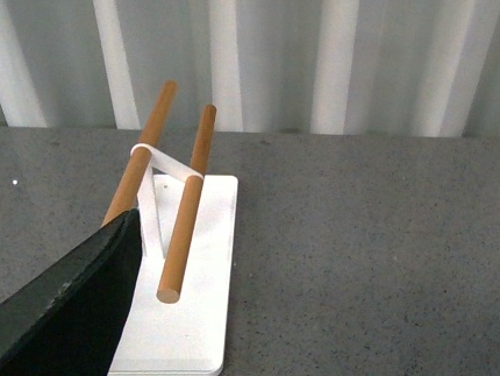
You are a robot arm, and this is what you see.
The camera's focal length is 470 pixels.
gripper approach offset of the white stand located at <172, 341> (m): 0.164
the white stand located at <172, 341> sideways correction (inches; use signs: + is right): -3.9
